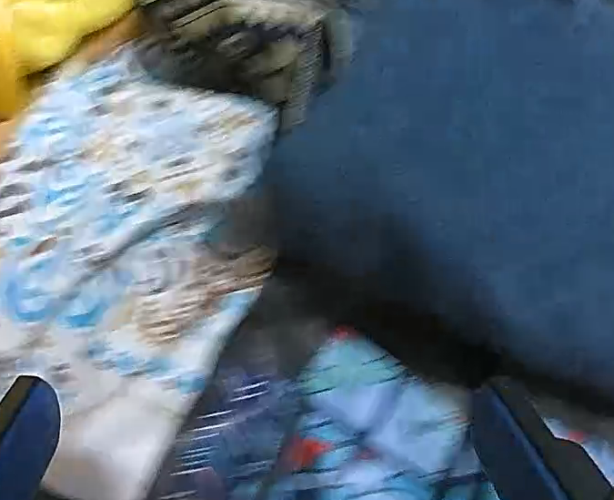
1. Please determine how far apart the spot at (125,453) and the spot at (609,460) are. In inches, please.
Approximately 6.6 in.
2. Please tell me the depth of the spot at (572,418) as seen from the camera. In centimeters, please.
Approximately 17.8 cm.
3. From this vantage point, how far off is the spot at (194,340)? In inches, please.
Approximately 6.6 in.
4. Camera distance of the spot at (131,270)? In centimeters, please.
Approximately 17.2 cm.
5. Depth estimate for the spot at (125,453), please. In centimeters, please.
Approximately 14.8 cm.
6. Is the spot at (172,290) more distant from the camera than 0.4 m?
No.
